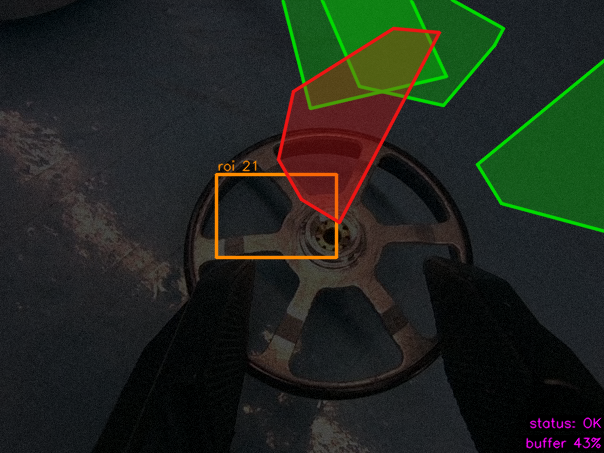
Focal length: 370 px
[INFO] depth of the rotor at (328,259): 11.2 centimeters.
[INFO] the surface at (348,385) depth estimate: 10.6 centimeters.
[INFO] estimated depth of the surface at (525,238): 17.0 centimeters.
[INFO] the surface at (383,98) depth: 17.4 centimeters.
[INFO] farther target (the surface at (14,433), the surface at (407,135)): The surface at (407,135).
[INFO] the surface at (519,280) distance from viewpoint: 16.2 centimeters.
